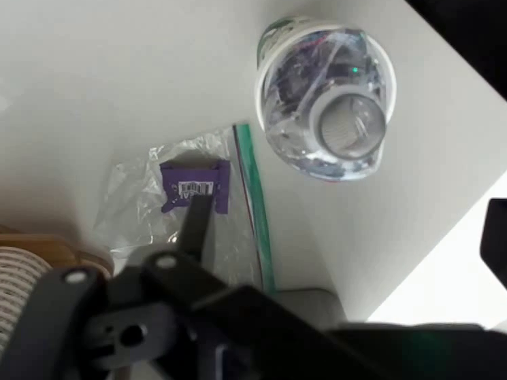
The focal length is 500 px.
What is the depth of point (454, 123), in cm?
46.3
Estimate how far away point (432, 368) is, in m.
0.086
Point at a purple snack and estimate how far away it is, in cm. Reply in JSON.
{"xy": [187, 181], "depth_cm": 43.4}
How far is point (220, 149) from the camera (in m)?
0.446
